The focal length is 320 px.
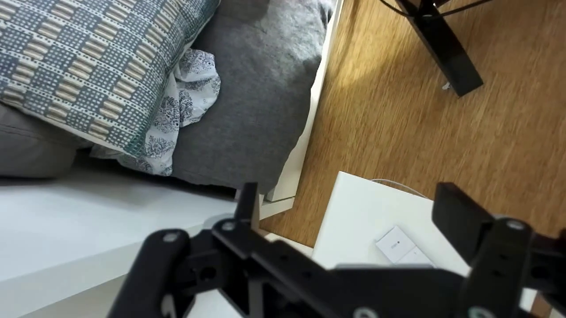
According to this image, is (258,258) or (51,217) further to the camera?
(51,217)

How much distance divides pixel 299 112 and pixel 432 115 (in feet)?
1.635

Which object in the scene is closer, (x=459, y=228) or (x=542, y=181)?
(x=459, y=228)

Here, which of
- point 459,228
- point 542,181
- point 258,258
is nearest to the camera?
point 258,258

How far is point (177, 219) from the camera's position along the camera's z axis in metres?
0.537

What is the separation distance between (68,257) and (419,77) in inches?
41.66

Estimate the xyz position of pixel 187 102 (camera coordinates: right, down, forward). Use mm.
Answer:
(-209, -126, 696)

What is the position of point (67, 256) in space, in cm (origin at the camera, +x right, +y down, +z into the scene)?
(-21.6, 9.5, 32.3)

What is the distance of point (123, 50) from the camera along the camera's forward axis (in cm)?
51.6

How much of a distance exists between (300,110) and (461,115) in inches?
21.99

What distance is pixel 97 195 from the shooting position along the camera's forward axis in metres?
0.558

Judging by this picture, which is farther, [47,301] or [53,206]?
[53,206]

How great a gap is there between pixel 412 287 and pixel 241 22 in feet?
2.425

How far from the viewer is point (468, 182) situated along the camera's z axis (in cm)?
101.9

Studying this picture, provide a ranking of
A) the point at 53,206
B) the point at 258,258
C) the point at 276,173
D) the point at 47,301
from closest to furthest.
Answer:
the point at 258,258, the point at 47,301, the point at 53,206, the point at 276,173

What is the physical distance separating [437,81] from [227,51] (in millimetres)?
703

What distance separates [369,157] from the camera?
43.65 inches

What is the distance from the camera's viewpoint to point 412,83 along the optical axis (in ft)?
3.514

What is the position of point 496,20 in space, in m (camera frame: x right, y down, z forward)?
(0.658, -0.439, 1.012)

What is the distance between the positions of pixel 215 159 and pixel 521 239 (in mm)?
684

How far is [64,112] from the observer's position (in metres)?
0.484

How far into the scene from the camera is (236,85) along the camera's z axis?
0.735m

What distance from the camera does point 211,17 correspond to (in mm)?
720
